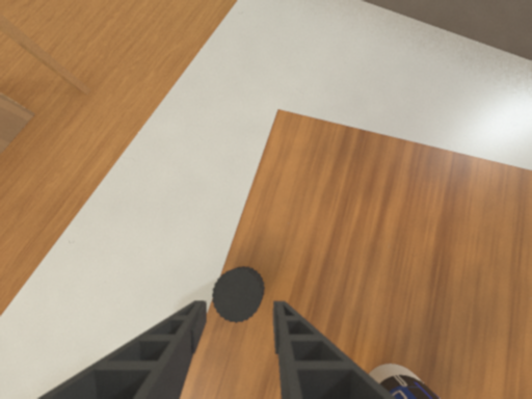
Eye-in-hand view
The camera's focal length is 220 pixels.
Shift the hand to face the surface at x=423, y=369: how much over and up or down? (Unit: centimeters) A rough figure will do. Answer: You'd go 13 cm right and 7 cm down.
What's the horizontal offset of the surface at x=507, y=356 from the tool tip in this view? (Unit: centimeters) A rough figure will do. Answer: 19 cm right to line up with the surface at x=507, y=356.
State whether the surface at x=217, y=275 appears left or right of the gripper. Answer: Left, I think.
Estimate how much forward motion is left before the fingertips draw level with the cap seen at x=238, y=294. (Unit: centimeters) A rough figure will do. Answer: 4 cm in the pointing direction.
